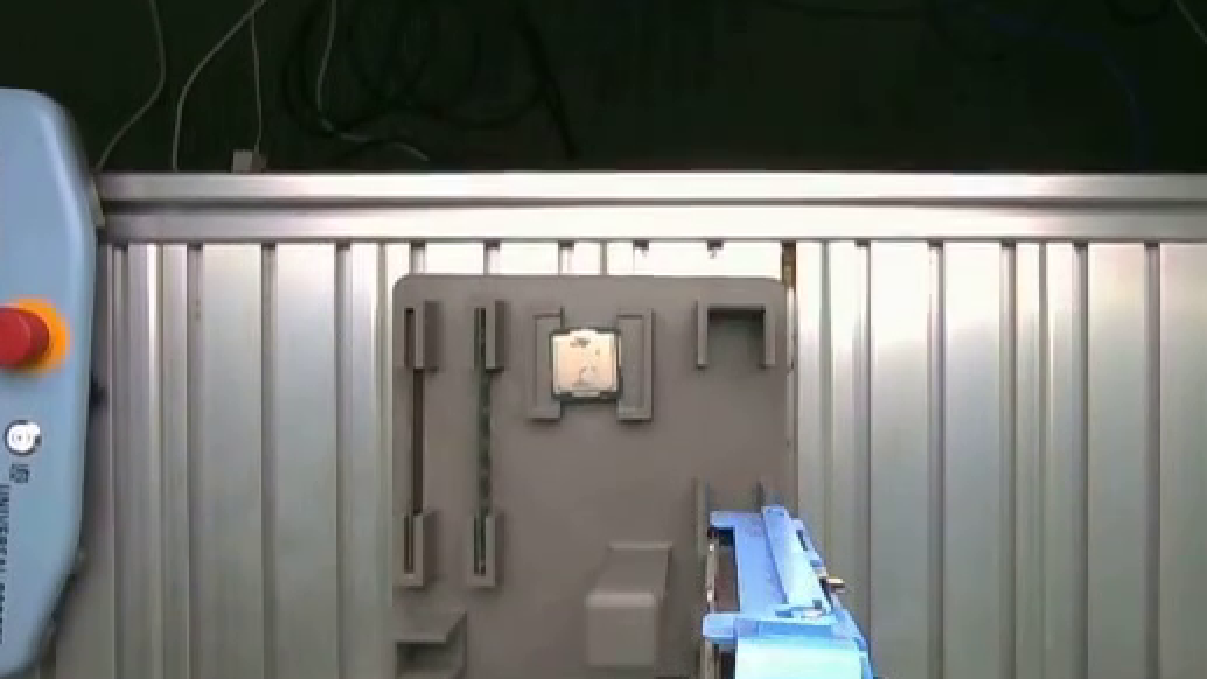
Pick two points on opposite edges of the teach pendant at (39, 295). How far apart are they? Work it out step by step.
True span ~ 27.9 cm
Edges: (39, 96), (39, 654)
Span in the image = 654 - 96 = 558 px
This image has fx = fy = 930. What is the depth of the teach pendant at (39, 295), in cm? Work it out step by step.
Depth = focal length * true span / span in the image = 930 * 27.9 / 558 = 46.5 cm
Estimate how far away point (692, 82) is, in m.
1.31
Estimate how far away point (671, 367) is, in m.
0.48
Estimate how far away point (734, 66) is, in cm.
130.8
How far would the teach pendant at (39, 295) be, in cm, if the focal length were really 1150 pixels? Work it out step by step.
Depth = focal length * true span / span in the image = 1150 * 27.9 / 558 = 57.5 cm
